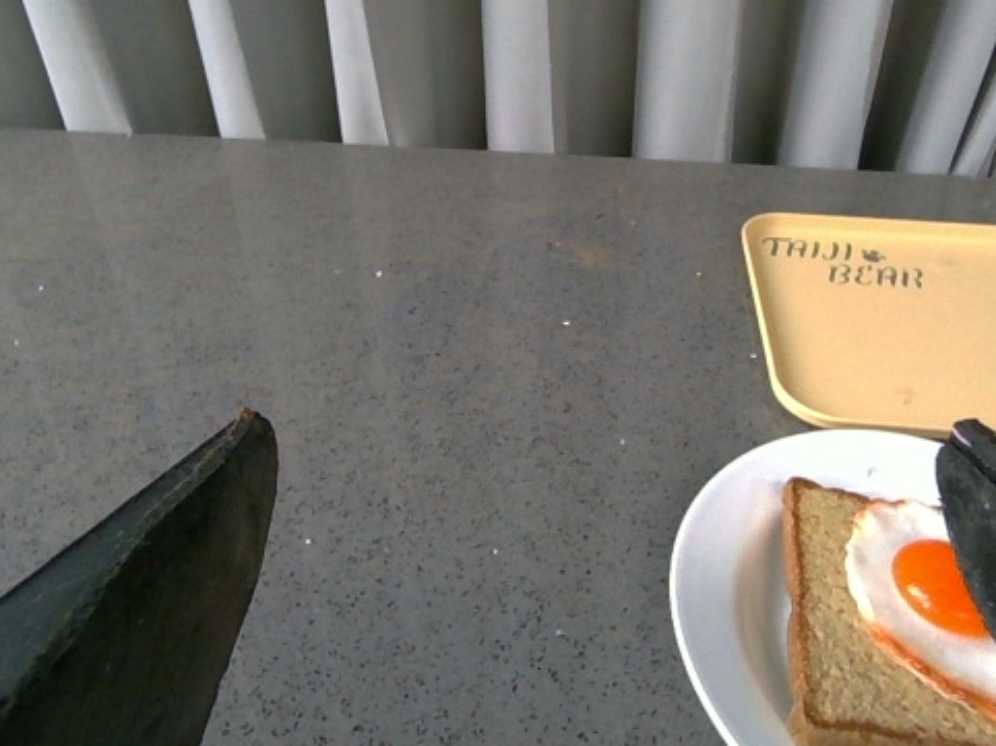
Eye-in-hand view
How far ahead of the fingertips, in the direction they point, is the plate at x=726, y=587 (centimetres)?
14.5 centimeters
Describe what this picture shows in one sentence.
A white plate with a fried egg on a slice of bread sits beside a yellowish tray on a speckled gray surface, with pale curtains behind and dark gripper fingers at the edges.
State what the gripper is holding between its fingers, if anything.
The gripper isn't holding anything between its fingers.
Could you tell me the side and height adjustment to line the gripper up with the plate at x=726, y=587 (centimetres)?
right by 7.2 centimeters, then down by 21.0 centimeters
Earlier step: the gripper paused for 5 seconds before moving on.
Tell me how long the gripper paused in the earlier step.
5 seconds
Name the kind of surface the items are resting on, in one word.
Countertop
